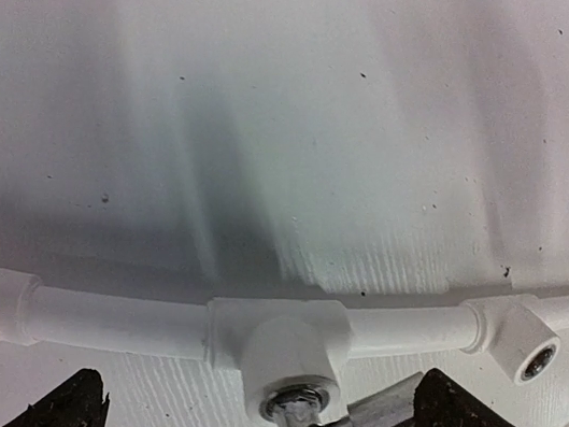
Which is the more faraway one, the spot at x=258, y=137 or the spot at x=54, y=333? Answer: the spot at x=258, y=137
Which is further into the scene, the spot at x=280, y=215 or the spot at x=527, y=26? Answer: the spot at x=527, y=26
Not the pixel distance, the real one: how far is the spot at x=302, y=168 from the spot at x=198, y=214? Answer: approximately 5.8 centimetres
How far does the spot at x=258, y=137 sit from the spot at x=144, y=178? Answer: approximately 6.0 centimetres
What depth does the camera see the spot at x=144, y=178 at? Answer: approximately 16.8 centimetres
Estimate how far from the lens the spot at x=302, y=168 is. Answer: approximately 18.7 centimetres
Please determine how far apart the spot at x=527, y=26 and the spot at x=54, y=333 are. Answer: approximately 38.7 centimetres
